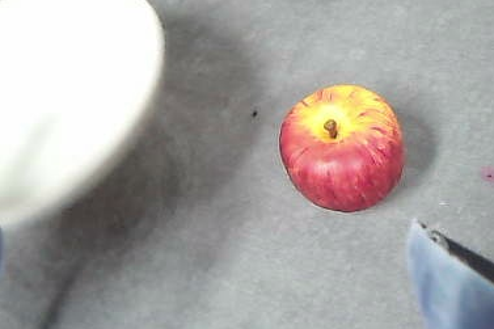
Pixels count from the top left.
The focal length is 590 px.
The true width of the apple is 7 cm.
